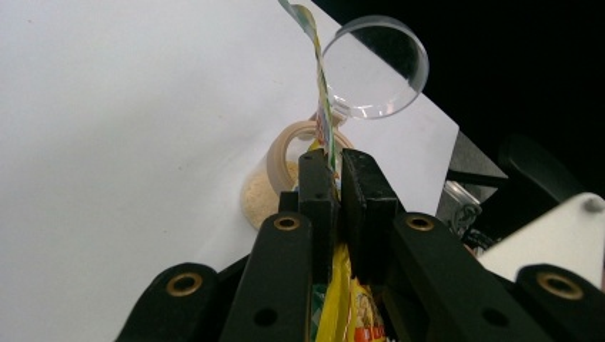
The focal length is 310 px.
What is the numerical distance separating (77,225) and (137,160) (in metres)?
0.07

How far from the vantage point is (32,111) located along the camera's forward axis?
9.94 inches

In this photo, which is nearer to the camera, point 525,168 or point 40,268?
point 40,268

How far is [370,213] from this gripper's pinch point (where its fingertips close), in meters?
0.04

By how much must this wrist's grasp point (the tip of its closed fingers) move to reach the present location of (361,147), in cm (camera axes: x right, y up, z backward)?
(6.6, 3.8, -28.2)

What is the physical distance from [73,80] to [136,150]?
8.5 cm

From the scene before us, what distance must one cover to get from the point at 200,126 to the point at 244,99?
6.4 centimetres

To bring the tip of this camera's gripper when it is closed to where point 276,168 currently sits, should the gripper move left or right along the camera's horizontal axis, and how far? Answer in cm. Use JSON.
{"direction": "left", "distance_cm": 2.9}

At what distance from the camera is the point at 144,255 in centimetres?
24.7

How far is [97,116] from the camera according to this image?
27.3 cm

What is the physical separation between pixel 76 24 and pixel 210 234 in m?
0.24

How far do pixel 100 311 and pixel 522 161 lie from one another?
500 mm

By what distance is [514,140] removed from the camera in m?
0.43

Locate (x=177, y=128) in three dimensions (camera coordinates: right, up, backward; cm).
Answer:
(-12.2, 4.1, -30.1)

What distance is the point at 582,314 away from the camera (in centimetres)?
5.3

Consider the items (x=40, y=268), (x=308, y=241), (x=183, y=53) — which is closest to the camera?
(x=308, y=241)

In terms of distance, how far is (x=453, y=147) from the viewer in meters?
0.48

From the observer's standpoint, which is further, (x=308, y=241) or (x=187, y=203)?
(x=187, y=203)

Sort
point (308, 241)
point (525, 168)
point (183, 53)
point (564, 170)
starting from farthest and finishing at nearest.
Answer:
point (564, 170)
point (525, 168)
point (183, 53)
point (308, 241)

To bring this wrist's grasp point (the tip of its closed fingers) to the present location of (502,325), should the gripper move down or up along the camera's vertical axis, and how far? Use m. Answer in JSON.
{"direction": "down", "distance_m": 0.017}

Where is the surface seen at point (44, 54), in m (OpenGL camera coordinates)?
(-0.230, 0.104, -0.275)

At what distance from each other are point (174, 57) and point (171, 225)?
0.18 metres

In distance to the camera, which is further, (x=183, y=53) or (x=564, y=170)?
(x=564, y=170)

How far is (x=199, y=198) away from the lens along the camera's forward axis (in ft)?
0.93

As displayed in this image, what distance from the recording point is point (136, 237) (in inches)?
9.81

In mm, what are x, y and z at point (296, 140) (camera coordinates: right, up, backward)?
(-5, 26, -257)

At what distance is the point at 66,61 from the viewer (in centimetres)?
28.0
